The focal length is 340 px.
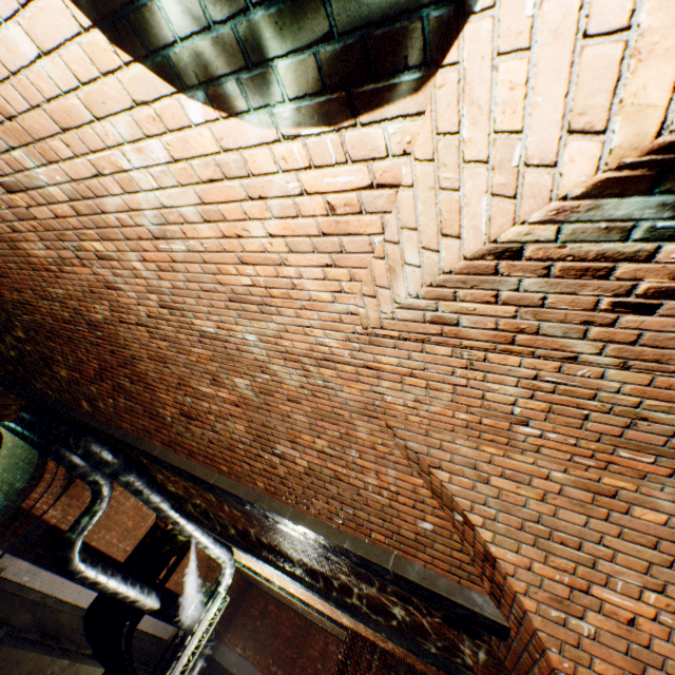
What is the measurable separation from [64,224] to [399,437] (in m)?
2.91

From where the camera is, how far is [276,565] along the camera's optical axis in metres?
8.15

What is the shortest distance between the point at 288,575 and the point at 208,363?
7.14m

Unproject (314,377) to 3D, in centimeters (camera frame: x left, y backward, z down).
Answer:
(17, -252, 29)

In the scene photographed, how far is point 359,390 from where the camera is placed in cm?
237

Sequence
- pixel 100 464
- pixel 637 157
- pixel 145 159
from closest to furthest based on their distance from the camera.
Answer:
pixel 637 157 < pixel 145 159 < pixel 100 464

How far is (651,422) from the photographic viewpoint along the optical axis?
1.50m

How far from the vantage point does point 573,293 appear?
3.78ft

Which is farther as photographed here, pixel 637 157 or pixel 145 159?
pixel 145 159

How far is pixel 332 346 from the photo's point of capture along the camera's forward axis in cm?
217

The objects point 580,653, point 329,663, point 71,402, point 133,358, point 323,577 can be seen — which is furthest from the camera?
point 329,663

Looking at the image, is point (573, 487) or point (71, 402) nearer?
point (573, 487)

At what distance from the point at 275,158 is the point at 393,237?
1.82ft

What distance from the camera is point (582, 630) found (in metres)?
2.11

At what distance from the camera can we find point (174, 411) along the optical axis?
4.35m

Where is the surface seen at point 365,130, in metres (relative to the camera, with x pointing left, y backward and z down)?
(-0.09, -1.09, -0.67)

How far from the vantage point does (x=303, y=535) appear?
13.3 feet

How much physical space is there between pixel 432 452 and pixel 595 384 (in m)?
1.15

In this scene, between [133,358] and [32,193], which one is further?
[133,358]

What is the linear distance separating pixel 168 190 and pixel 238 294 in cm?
72

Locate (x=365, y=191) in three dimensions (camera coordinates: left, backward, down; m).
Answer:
(-0.11, -1.27, -0.55)

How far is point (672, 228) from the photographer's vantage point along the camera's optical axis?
31.8 inches

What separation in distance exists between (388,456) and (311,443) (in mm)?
801
